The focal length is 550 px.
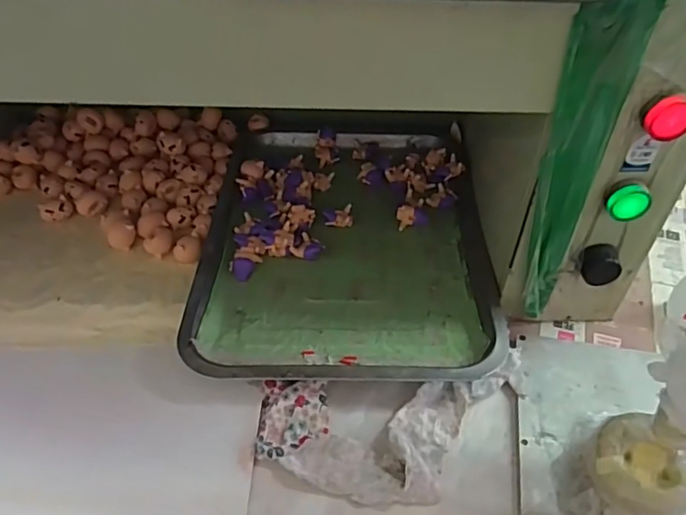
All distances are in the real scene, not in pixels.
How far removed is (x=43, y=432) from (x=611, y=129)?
0.460 metres

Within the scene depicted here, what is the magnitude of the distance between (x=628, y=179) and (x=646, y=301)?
0.593 feet

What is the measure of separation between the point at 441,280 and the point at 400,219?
8.4 cm

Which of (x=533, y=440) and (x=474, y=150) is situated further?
(x=474, y=150)

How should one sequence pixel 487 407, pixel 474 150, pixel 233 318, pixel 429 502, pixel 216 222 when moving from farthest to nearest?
pixel 474 150 > pixel 216 222 > pixel 233 318 > pixel 487 407 > pixel 429 502

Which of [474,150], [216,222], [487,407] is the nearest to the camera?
[487,407]

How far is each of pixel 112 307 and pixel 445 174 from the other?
359mm

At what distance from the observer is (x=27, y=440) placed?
41.8 centimetres

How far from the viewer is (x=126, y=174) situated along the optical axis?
0.586 meters

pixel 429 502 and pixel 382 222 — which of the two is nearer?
pixel 429 502

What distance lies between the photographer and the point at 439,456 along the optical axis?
402 millimetres

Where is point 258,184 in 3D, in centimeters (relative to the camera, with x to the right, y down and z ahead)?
(-9.0, -7.7, 58.2)

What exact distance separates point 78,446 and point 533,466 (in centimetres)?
33.6

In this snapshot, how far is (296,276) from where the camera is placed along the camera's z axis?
20.00 inches

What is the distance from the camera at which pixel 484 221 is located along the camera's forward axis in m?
0.544

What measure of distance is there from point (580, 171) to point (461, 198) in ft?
0.672

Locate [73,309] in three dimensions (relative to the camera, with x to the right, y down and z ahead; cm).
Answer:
(-23.9, 4.6, 48.8)

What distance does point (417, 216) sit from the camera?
562 millimetres

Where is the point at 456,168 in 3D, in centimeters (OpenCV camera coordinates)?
(12.1, -9.4, 58.5)

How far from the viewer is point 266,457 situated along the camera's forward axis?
1.306 feet

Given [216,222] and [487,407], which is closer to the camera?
[487,407]

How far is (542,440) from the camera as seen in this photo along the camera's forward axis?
0.404 meters

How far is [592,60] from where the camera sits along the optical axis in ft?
1.039
